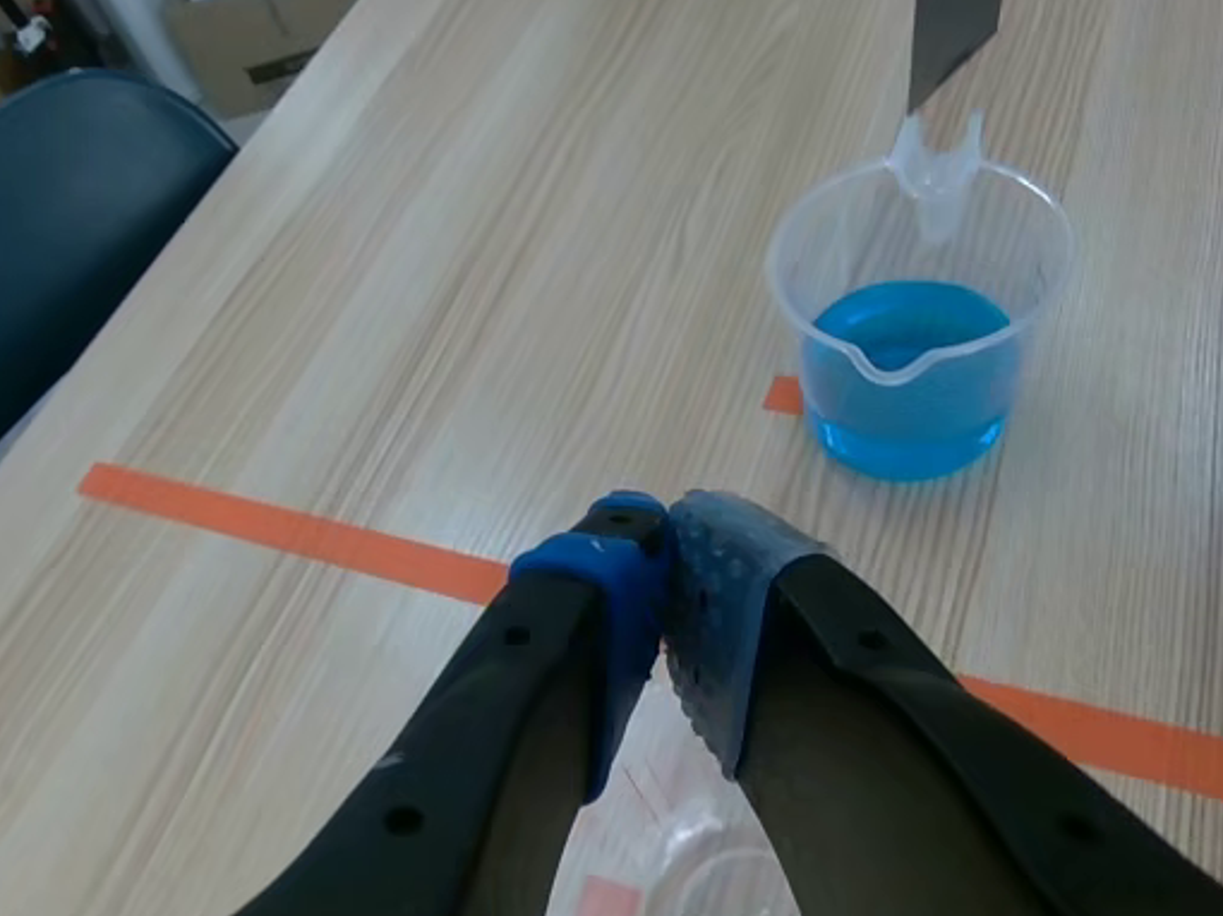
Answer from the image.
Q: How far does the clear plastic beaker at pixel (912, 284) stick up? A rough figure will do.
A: Approx. 9 cm
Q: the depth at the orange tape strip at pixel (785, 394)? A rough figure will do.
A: Approx. 39 cm
